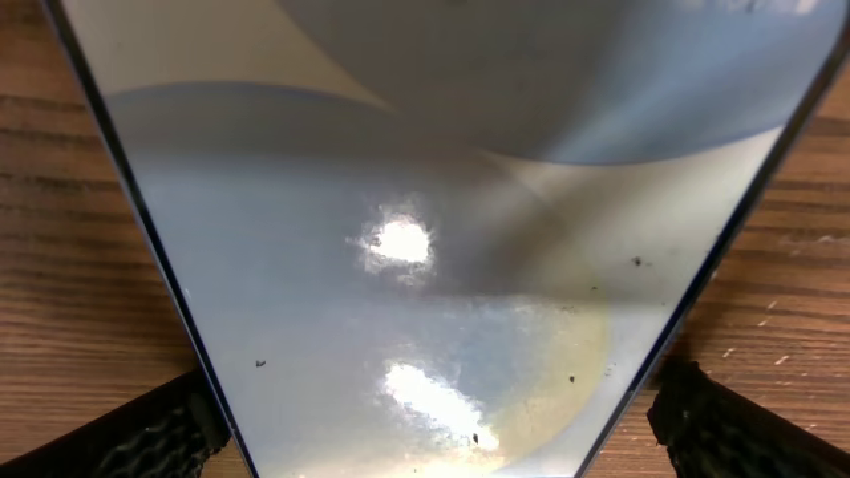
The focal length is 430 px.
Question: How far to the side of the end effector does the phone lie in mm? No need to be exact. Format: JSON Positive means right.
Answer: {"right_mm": 3}

